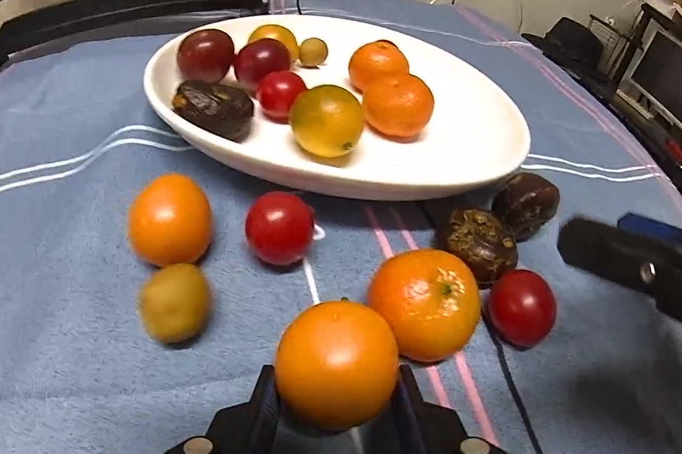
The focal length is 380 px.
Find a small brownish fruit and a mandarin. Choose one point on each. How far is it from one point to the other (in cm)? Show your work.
Small brownish fruit: at (173, 302), depth ≈ 12.0 cm
Mandarin: at (425, 304), depth ≈ 12.7 cm
Difference in the image plane ≈ 8.5 cm
Depth difference = 12.7 − 12.0 = 0.7 cm
Total distance = √(difference in the image plane² + depth difference²) = √(8.5² + 0.7²) = 8.5 cm
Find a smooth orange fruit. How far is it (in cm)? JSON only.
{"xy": [336, 364], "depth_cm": 10.1}
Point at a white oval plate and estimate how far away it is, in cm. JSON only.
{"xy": [470, 149], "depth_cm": 23.1}
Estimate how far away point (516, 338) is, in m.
0.144
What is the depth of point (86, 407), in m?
0.109
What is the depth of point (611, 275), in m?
0.100
